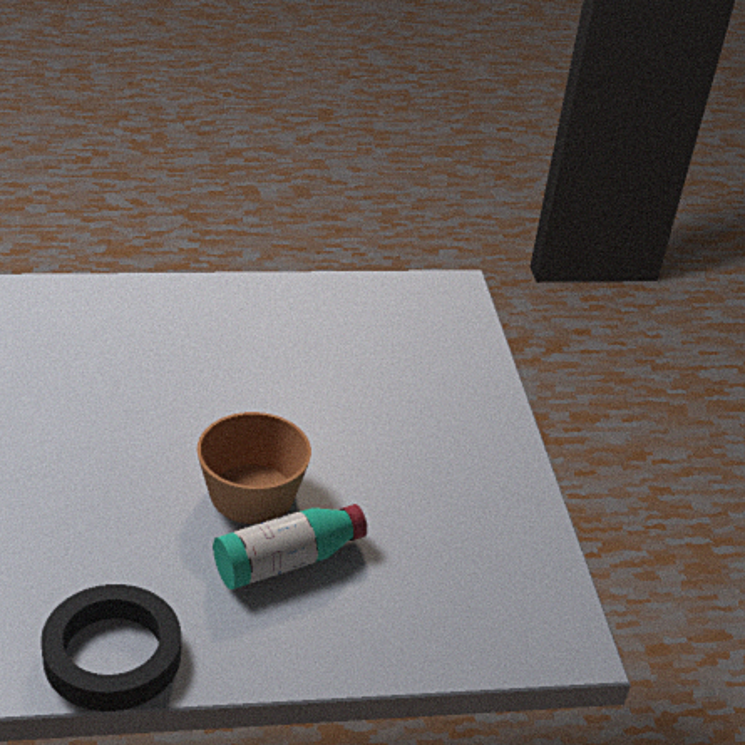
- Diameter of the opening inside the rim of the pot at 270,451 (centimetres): 9.5 centimetres
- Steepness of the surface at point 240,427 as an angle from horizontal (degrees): 78 deg
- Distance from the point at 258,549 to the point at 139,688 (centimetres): 15.7 centimetres
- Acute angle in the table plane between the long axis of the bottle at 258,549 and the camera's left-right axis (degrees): 28 deg
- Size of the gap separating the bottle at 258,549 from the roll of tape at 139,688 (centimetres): 5.8 centimetres
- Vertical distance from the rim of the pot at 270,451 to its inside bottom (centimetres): 5.2 centimetres
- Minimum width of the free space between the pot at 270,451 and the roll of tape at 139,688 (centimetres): 11.7 centimetres
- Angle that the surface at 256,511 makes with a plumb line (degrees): 13 deg
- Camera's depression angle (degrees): 38 deg
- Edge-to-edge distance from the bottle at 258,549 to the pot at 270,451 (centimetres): 2.1 centimetres
